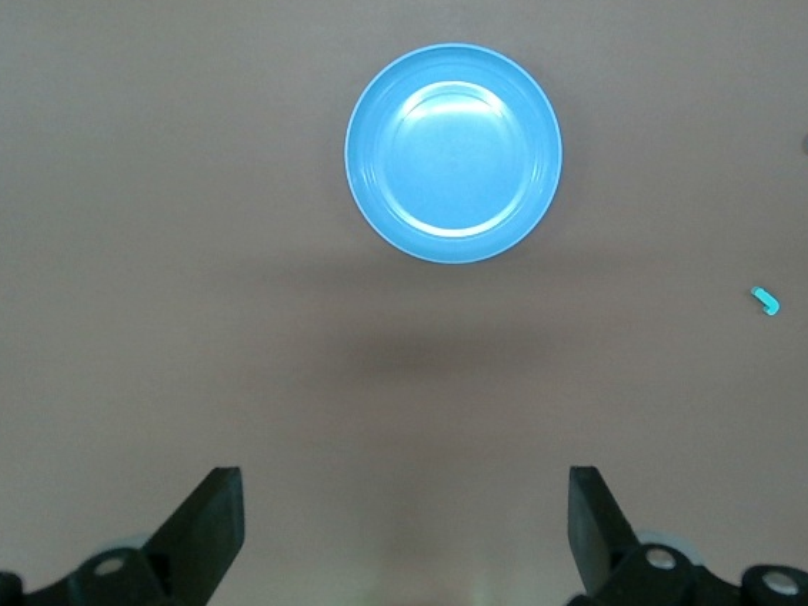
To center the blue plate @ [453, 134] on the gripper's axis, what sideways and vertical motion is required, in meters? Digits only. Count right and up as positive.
(0.019, 0.157)
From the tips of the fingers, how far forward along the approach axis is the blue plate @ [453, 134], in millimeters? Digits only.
368
